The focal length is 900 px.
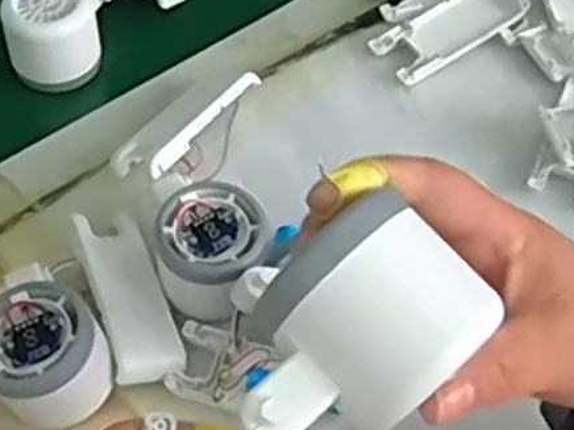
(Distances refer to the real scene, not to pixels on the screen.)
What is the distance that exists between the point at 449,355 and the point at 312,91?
13.16 inches

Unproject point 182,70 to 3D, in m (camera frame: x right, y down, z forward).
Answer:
(-0.069, -0.094, 0.584)

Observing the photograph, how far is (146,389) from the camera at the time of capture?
1.489 feet

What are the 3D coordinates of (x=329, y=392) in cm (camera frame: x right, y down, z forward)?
(1.2, 5.2, 26.1)

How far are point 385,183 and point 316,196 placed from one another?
0.022 m

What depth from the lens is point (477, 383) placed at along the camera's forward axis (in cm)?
27.4

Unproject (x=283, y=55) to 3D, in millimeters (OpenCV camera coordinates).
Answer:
(-4, -105, 601)

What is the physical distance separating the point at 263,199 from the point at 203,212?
0.071m

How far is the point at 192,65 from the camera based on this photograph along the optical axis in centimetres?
59.1

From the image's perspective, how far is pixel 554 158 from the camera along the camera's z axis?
0.545 metres

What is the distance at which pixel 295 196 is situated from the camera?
0.535 m

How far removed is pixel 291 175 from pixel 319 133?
36mm

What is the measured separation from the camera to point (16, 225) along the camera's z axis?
1.671ft

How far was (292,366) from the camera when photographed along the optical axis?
26.3 centimetres

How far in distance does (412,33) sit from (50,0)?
0.232 meters

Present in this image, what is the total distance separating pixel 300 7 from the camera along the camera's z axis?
62.7 centimetres

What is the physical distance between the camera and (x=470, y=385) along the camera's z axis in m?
0.273
